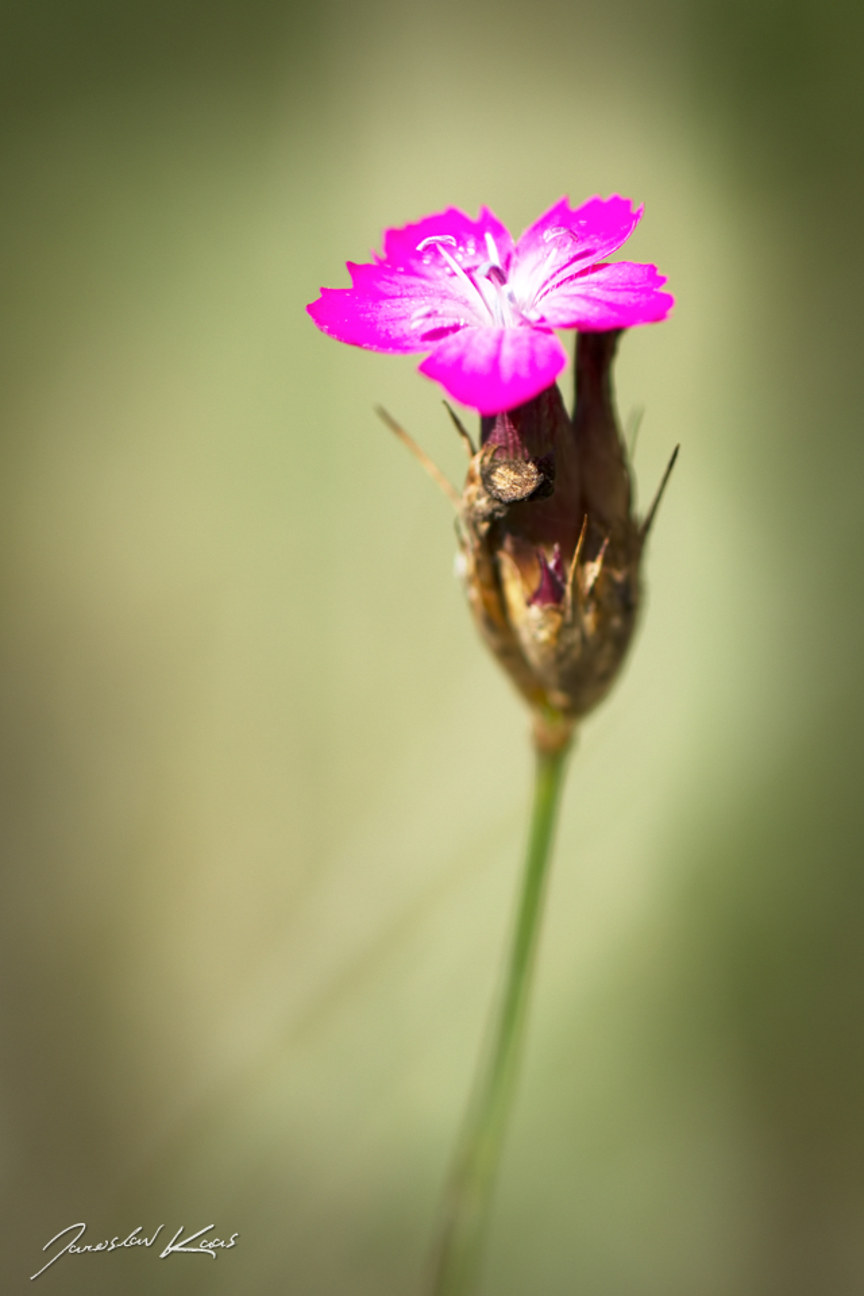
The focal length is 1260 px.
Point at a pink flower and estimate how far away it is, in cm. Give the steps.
Location: (496, 297)
Opposite edges: (317, 324), (658, 273)
Apparent span = √((658 − 317)² + (324 − 273)²) = 345 px
Physical span ≈ 1.9 cm
Distance = focal length × physical span / apparent span = 1260 × 1.9 / 345 = 6.9 cm
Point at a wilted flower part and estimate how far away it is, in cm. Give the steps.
Location: (554, 542)
Opposite edges: (550, 740), (582, 335)
Apparent span = √((582 − 550)² + (740 − 335)²) = 406 px
Physical span ≈ 2.4 cm
Distance = focal length × physical span / apparent span = 1260 × 2.4 / 406 = 7.4 cm
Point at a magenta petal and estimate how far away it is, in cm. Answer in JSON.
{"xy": [394, 309], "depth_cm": 7.1}
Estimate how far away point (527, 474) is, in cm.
7.1
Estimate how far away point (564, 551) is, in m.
0.075
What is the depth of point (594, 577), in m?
0.075
